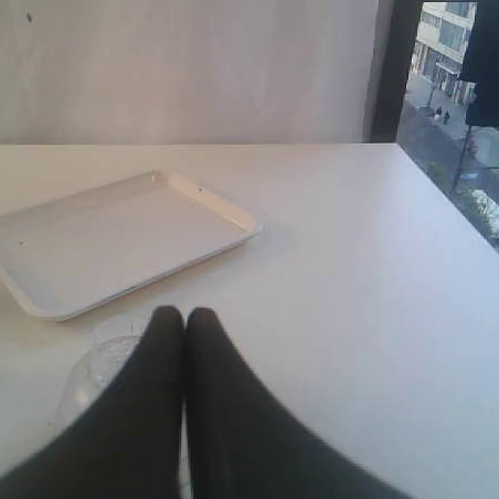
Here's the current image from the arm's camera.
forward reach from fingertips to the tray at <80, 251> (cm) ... 36
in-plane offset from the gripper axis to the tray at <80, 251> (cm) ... 9 to the left, 13 down
